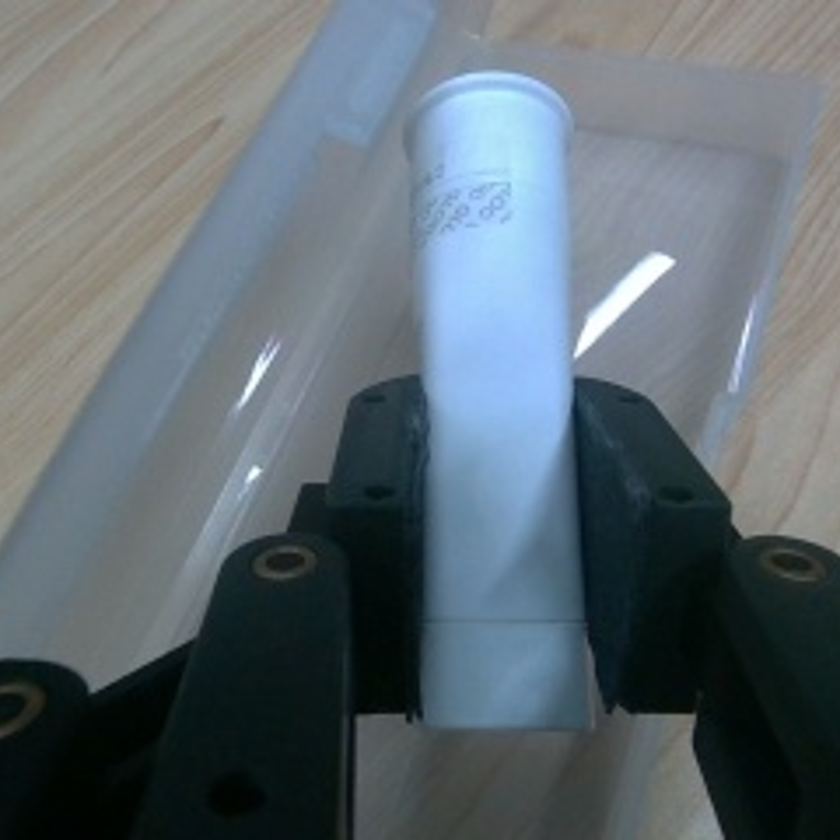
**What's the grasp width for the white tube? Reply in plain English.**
Probably around 18 mm.

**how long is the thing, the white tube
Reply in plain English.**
I'd say 87 mm.

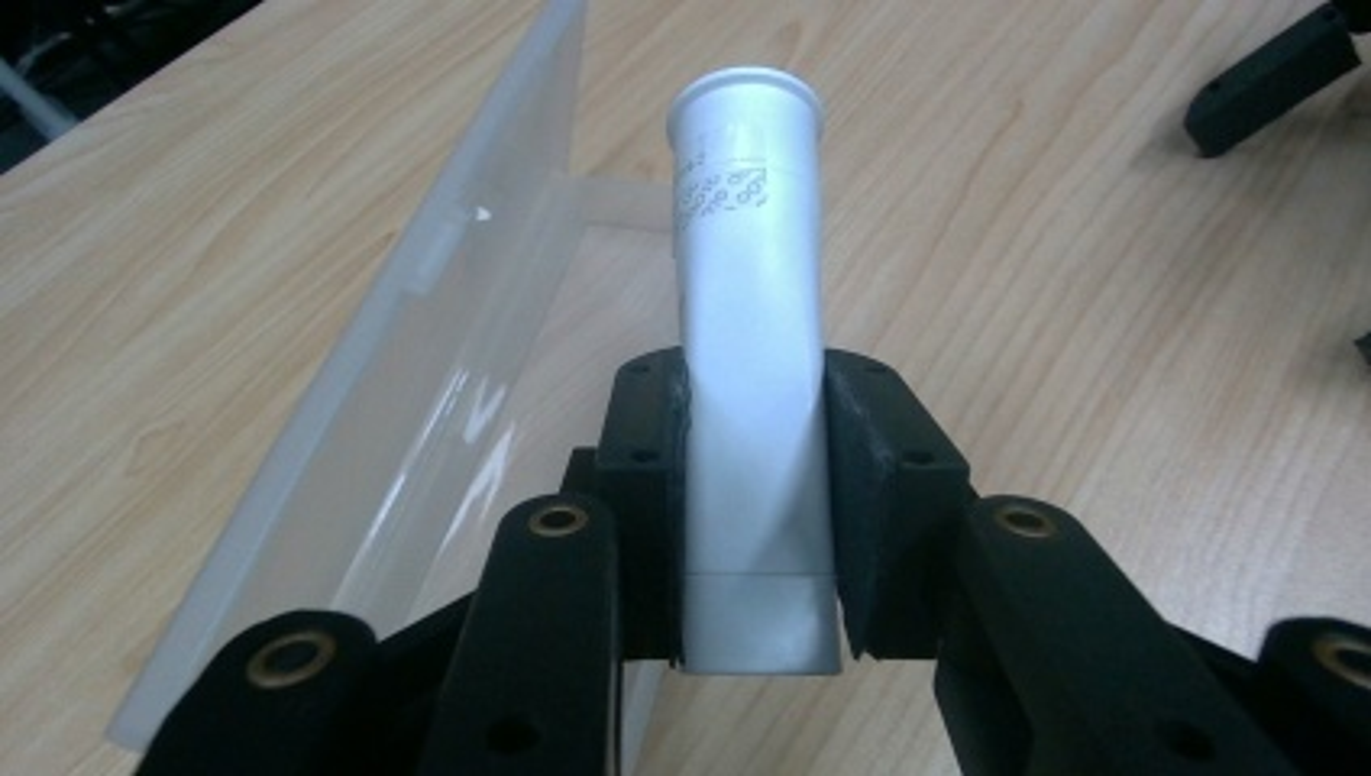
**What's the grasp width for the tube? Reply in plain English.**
Probably around 18 mm.

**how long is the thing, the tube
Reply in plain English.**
I'd say 87 mm.

